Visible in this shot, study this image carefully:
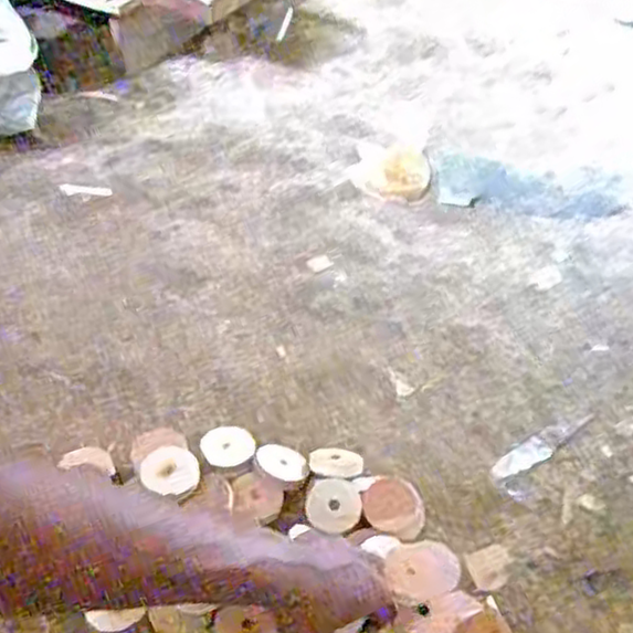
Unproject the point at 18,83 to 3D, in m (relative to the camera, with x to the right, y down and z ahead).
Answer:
(-0.408, -0.319, 1.117)

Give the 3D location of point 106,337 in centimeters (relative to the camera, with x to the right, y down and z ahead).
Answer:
(-24.7, 2.5, 94.9)

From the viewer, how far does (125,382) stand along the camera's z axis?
892 mm

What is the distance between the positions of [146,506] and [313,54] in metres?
1.03

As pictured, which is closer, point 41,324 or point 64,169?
point 41,324

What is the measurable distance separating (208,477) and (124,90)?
894 mm

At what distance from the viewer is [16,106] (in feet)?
3.72

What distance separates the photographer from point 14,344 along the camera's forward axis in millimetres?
938

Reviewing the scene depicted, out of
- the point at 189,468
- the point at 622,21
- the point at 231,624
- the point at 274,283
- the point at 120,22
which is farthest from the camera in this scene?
the point at 622,21

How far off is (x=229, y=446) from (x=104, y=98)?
0.84 meters

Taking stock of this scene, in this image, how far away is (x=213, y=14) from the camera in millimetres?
1321

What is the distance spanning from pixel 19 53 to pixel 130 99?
0.28 meters

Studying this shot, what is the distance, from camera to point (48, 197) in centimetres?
112.1

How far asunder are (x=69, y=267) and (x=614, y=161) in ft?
2.67

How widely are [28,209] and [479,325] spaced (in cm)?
62.4

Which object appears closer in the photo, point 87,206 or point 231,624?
point 231,624

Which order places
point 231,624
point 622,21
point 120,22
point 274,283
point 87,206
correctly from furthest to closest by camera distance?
point 622,21, point 120,22, point 87,206, point 274,283, point 231,624

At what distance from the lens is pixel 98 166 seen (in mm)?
1182

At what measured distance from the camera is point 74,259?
1.05m

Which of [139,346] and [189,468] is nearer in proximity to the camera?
[189,468]

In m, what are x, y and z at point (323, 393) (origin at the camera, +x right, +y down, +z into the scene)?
(0.007, 0.085, 0.872)

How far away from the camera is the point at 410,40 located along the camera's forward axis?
1510 mm

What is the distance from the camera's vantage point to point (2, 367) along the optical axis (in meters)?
0.92
